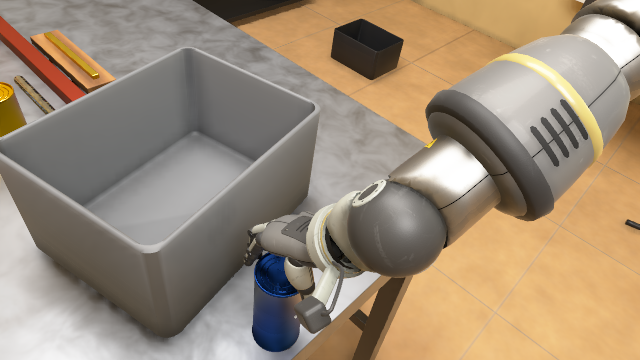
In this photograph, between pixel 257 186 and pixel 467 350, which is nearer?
pixel 257 186

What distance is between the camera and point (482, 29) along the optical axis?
3.229m

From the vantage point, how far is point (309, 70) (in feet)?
8.520

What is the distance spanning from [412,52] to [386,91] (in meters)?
0.536

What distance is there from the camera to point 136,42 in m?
1.057

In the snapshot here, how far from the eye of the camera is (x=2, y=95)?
26.16 inches

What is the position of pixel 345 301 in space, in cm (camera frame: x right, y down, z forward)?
(3.5, 16.9, 63.3)

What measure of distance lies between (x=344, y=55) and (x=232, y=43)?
1.624 meters

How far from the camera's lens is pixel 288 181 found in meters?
0.656

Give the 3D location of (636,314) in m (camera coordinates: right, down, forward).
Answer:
(1.149, 0.488, 1.657)

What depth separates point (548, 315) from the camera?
5.275 feet

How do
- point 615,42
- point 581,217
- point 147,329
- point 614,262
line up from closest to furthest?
point 615,42 → point 147,329 → point 614,262 → point 581,217

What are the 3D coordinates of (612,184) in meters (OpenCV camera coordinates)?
(1.400, 0.022, 2.184)

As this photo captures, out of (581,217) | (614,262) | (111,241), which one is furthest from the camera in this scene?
(581,217)

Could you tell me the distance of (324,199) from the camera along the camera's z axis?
0.769 metres

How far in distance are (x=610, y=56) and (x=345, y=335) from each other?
1297mm

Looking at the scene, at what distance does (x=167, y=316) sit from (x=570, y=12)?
3086 mm

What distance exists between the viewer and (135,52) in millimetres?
1026

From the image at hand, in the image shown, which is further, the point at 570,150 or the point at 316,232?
the point at 316,232

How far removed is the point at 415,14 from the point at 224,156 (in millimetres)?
2925

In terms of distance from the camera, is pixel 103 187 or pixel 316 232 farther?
pixel 103 187

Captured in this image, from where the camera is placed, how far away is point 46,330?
1.818ft

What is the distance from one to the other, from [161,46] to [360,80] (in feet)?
5.447
